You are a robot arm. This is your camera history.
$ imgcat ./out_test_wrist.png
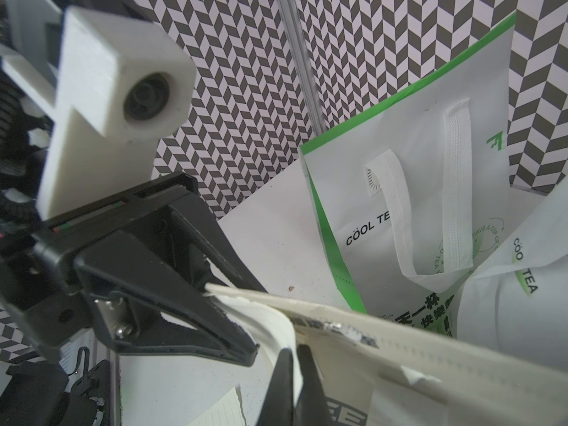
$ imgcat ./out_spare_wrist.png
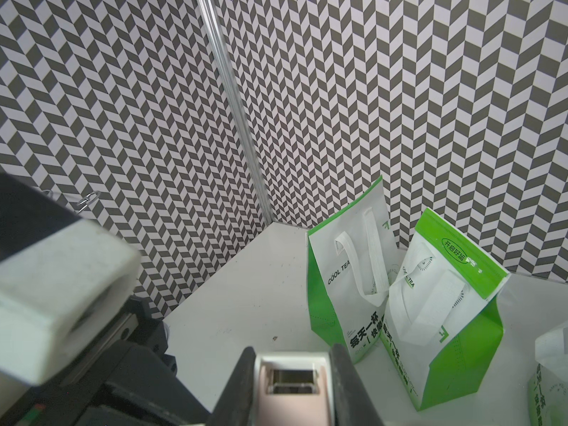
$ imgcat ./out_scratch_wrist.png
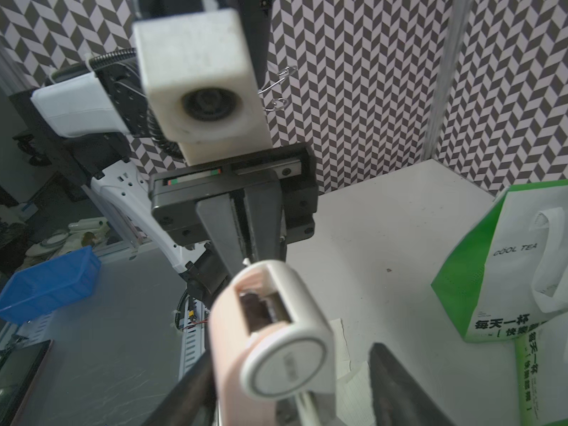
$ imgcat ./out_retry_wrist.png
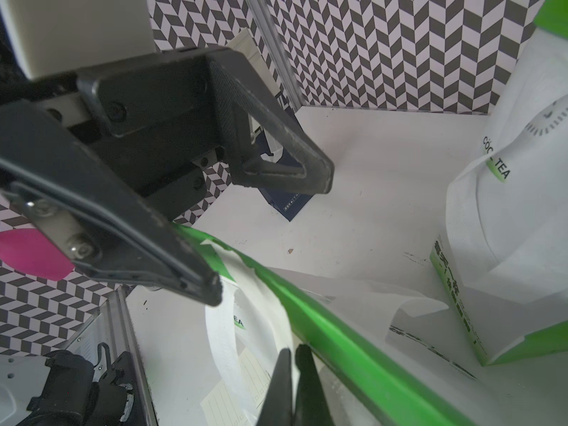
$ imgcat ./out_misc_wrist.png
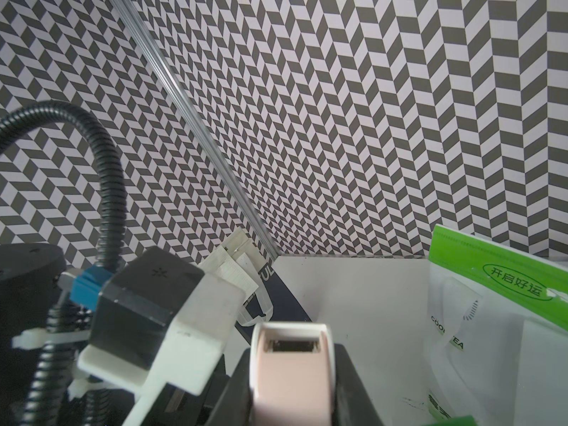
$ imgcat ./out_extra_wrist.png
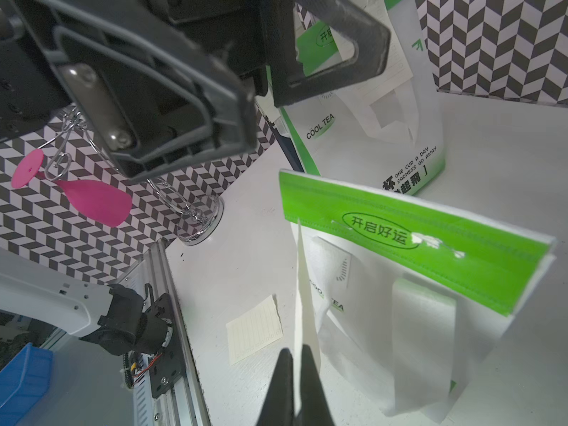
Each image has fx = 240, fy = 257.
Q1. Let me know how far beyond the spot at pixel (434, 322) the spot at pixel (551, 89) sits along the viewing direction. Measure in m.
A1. Around 0.269 m.

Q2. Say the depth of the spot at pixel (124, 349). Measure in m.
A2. Around 0.389 m.

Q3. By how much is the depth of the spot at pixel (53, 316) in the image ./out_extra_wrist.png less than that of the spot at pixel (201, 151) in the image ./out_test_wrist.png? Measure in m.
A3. 0.261 m.

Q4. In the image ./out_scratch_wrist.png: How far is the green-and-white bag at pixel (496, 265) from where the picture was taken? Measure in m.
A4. Around 0.333 m.

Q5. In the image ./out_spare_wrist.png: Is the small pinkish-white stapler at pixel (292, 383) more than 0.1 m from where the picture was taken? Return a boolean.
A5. False

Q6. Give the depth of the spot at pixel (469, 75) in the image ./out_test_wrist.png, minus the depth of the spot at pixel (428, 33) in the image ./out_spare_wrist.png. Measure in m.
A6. -0.247 m.

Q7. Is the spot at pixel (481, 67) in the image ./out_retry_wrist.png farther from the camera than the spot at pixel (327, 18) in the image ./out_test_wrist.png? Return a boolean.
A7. False

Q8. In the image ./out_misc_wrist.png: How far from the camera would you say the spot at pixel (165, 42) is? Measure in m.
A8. Around 0.584 m.

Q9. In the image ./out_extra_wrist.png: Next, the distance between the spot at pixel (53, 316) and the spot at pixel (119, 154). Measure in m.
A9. Around 0.390 m.

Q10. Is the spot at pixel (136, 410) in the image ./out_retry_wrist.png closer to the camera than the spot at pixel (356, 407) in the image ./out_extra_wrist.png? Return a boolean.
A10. False

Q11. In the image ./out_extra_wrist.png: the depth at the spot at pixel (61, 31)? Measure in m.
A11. Around 0.073 m.

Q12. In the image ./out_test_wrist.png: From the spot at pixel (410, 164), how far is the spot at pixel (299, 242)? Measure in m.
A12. Around 0.297 m.

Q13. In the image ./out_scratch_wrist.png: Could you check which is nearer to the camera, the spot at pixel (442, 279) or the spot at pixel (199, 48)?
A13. The spot at pixel (199, 48).

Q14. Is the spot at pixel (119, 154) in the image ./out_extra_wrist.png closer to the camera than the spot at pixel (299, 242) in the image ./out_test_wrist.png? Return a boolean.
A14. True

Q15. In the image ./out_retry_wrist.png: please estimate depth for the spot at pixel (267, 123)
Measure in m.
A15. Around 0.107 m.

